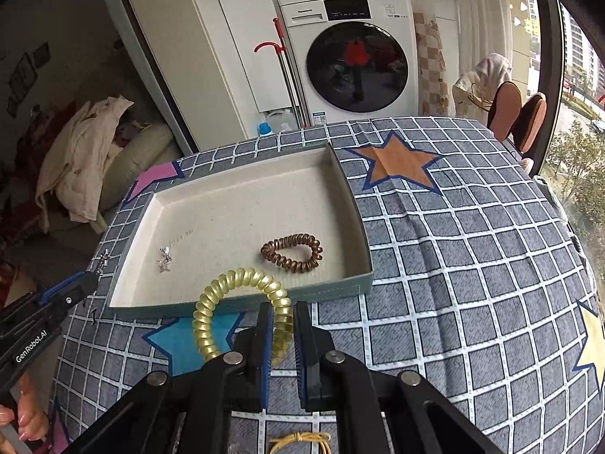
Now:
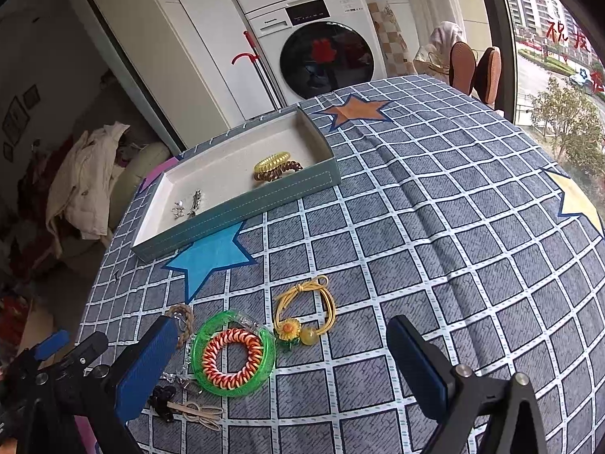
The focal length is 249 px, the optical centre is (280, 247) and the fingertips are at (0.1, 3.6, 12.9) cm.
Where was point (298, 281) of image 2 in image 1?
[297, 424]
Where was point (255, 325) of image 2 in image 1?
out of view
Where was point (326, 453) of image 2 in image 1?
out of view
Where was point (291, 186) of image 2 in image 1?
[307, 294]
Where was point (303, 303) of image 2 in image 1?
[299, 447]
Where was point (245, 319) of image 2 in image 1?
[237, 453]
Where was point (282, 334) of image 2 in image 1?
out of view
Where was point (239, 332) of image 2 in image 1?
out of view
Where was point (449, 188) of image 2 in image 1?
[487, 329]
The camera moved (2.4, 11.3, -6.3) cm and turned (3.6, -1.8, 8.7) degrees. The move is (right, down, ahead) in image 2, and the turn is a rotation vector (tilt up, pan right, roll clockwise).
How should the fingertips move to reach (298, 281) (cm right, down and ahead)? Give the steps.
Same point in image 1: (297, 424)
Lens distortion: too large to triangulate
Depth by eye ~ 21.1 cm
Right of the camera = (x - centre x) * depth / focal length = (298 - 280) * 21.1 / 249 = 1.5 cm
Down from the camera = (y - centre y) * depth / focal length = (281 - 247) * 21.1 / 249 = 2.9 cm
Offset = (right, down, depth) - fingertips = (1.5, 2.9, 21.1) - (0.1, 3.6, 12.9) = (1.4, -0.7, 8.2) cm
Between the fingers? no
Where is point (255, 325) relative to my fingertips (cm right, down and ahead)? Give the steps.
Same point in image 1: out of view, so can't triangulate
Depth by eye ~ 18.5 cm
Right of the camera ~ -2.0 cm
Down from the camera ~ 6.1 cm
Offset = (right, down, depth) - fingertips = (-2.0, 6.1, 18.5) - (0.1, 3.6, 12.9) = (-2.1, 2.5, 5.6) cm
Between the fingers? no
